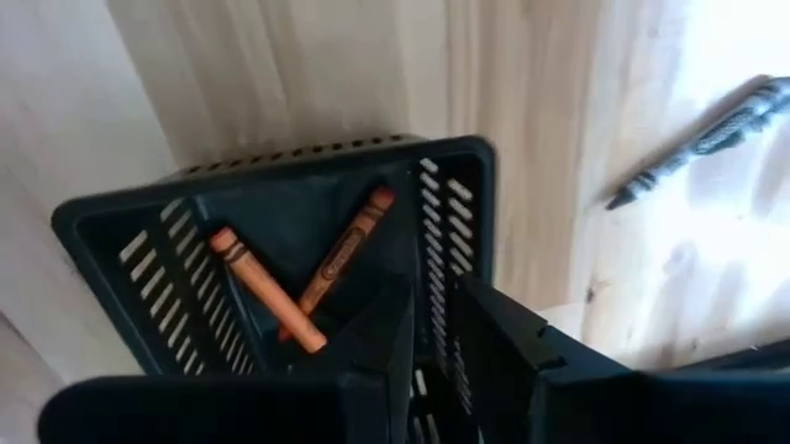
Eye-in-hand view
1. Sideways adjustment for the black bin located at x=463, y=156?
right: 0.6 cm
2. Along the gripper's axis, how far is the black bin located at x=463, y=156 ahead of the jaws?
1.4 cm
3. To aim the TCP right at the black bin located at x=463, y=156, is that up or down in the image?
up
